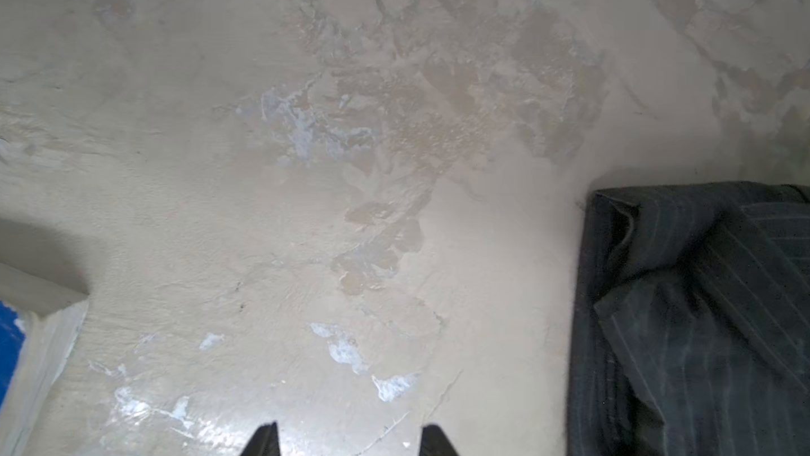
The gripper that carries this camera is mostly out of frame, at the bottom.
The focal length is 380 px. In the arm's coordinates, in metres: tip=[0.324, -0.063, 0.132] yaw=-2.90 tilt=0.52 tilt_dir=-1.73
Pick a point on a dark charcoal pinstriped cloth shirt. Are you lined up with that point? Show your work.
Dark charcoal pinstriped cloth shirt: at (739, 401)
Where the gripper would land: (299, 330)
Error right in the image ≈ 0.263 m
Error up in the image ≈ -0.044 m
Image right, in the arm's axes = (cos(yaw), sin(yaw)) = (cos(-2.90), sin(-2.90)) = (-0.971, -0.239)
Image up, in the arm's axes = (-sin(yaw), cos(yaw)) = (0.239, -0.971)
Move = error right × image right + error up × image up = 0.263 × (-0.971, -0.239) + (-0.044) × (0.239, -0.971) = (-0.266, -0.020) m
Target = tip + move = (0.324, -0.063) + (-0.266, -0.020) = (0.058, -0.083) m
Length of the move = √((-0.266)² + (-0.020)²) = 0.267 m
Lined up (within 0.02 m)? 0.267 ≥ 0.02, so no
